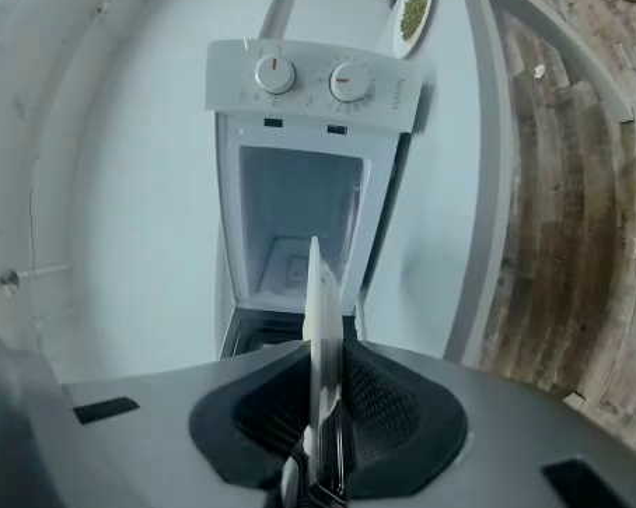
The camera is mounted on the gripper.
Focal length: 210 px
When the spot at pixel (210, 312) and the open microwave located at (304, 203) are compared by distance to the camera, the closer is the open microwave located at (304, 203).
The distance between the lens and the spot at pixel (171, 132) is 50 in.
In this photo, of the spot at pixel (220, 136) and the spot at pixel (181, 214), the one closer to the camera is the spot at pixel (220, 136).
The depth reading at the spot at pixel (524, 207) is 25 in.
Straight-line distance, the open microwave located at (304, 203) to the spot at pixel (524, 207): 35 in.
